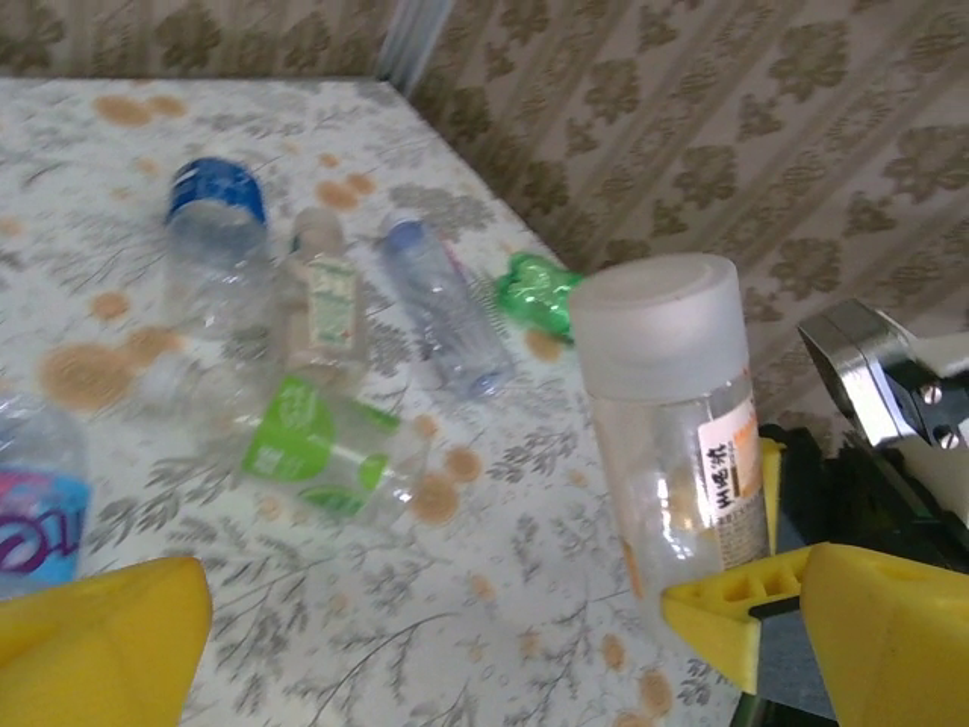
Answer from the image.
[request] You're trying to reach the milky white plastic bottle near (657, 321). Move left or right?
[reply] My answer: right.
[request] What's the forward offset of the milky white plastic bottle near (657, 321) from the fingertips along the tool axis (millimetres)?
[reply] Still 101 millimeters.
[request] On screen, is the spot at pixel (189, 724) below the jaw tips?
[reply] Yes.
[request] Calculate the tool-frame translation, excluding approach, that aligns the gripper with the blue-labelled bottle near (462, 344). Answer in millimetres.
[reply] It's 24 millimeters to the left and 115 millimeters down in the gripper's frame.
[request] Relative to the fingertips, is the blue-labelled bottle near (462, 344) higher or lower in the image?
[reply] The blue-labelled bottle near (462, 344) is higher in the image.
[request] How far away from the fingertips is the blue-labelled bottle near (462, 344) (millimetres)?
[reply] The gap is 371 millimeters.
